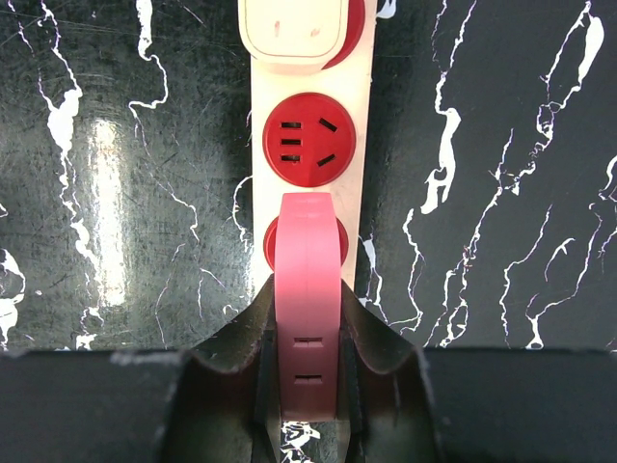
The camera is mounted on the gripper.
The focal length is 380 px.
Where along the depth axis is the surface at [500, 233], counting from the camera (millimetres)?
203 millimetres.
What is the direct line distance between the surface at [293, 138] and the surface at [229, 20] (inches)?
2.4 inches.
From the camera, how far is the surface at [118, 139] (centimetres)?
17.1 centimetres.
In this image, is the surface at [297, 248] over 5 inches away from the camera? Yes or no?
No.
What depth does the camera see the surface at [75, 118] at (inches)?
6.6 inches.
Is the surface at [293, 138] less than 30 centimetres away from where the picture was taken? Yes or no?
Yes.
